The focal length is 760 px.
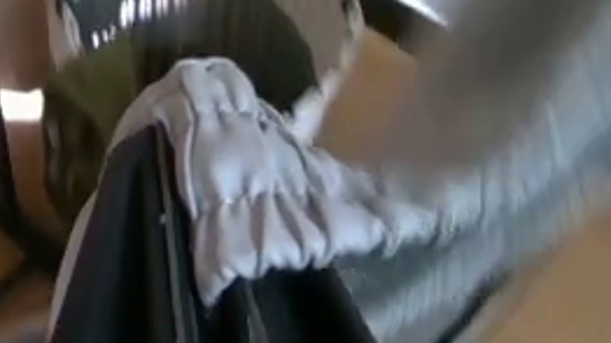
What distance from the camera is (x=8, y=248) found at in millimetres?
1061

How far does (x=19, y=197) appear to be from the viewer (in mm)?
1094

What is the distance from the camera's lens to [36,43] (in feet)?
3.766

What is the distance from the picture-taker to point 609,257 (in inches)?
50.19

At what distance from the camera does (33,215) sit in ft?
3.564

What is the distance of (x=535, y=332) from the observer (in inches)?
45.77

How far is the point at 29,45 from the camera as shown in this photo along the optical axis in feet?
3.703
